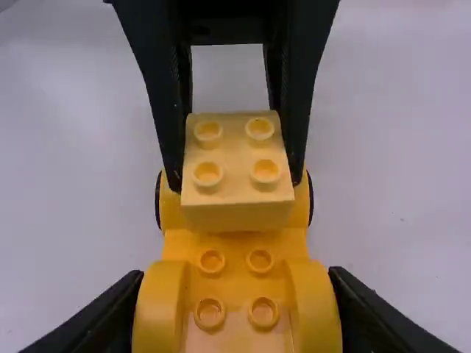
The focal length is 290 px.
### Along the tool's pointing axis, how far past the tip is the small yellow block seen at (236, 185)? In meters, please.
0.008 meters.

